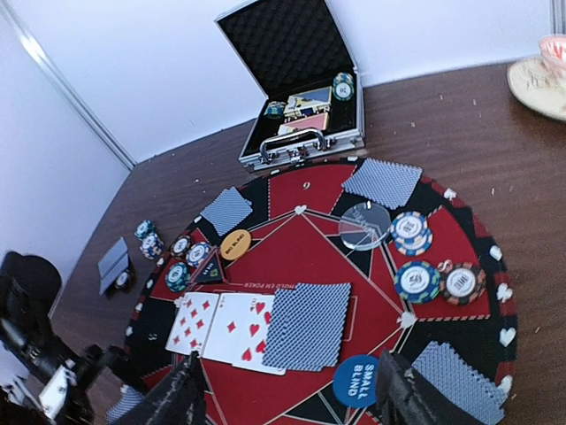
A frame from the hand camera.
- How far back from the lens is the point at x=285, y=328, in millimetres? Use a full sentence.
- From the viewpoint of this photo, the point at x=285, y=328 is 289 mm away.
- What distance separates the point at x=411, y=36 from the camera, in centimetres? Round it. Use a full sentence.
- The depth of the point at x=411, y=36 is 46 cm.
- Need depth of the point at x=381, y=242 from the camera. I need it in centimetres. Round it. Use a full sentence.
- The camera is separated from the point at x=381, y=242 by 31 cm.
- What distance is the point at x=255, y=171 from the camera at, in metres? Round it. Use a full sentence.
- From the viewpoint of this photo, the point at x=255, y=171 is 0.51 m away.
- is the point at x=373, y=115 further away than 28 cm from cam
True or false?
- True
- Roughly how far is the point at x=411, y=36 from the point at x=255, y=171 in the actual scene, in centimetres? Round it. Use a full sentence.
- The segment joining the point at x=411, y=36 and the point at x=255, y=171 has a length of 39 cm.
